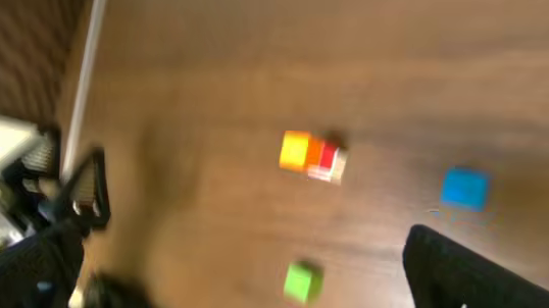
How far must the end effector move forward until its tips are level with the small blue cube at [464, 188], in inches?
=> 5.3 in.
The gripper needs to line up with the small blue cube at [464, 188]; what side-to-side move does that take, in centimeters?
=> 16.8 cm right.
